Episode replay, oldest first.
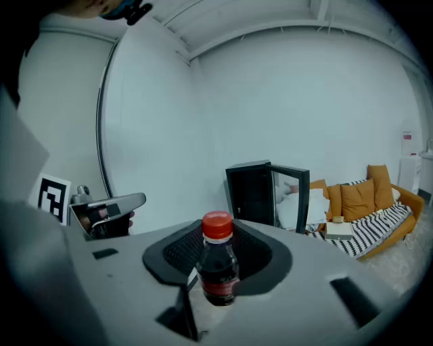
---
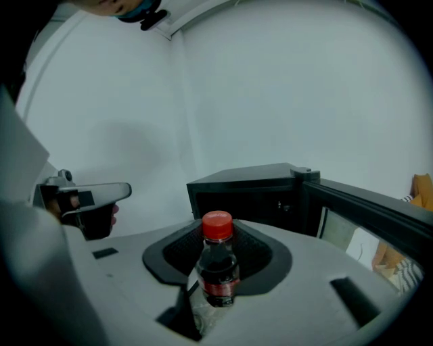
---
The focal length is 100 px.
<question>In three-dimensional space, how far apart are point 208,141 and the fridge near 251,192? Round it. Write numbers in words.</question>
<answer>Forty-nine centimetres.</answer>
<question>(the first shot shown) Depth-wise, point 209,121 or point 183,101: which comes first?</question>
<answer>Point 183,101.</answer>
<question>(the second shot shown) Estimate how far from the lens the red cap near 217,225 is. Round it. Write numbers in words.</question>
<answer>Nine centimetres.</answer>
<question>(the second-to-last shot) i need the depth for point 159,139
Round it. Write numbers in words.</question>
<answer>Seventy-one centimetres.</answer>
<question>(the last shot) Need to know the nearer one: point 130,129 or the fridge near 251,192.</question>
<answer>The fridge near 251,192.</answer>
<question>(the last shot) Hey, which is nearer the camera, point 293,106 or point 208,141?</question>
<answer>Point 293,106.</answer>
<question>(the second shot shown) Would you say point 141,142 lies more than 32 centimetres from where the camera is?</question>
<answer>Yes.</answer>
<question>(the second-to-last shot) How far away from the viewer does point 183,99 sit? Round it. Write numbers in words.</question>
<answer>One hundred one centimetres.</answer>
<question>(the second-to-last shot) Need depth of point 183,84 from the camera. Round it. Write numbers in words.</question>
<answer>One hundred two centimetres.</answer>
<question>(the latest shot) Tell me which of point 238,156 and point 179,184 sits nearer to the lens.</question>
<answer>Point 238,156.</answer>
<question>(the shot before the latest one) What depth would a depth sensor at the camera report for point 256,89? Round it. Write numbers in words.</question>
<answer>Ninety-three centimetres.</answer>
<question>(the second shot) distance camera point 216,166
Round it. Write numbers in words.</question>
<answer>Sixty-five centimetres.</answer>
